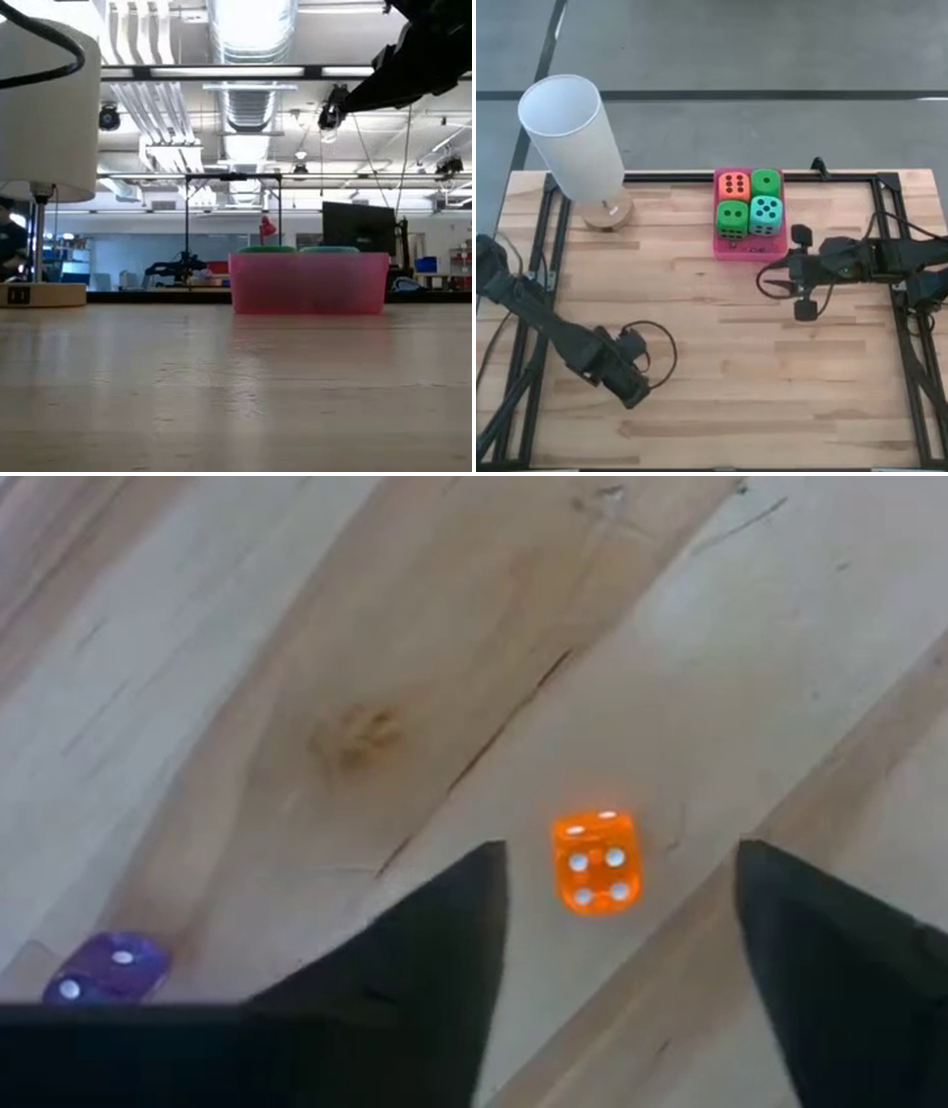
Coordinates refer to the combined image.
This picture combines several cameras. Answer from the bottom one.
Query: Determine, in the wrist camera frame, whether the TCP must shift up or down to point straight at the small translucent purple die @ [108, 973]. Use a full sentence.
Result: Aiming the end effector at the small translucent purple die @ [108, 973] requires, in the camera image, a move down.
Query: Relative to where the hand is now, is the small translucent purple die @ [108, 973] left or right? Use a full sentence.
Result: In the photo, the small translucent purple die @ [108, 973] is found to the left of the gripper.
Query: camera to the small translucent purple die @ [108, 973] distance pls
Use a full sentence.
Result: In this image, the depth of the small translucent purple die @ [108, 973] is roughly 12.1 cm.
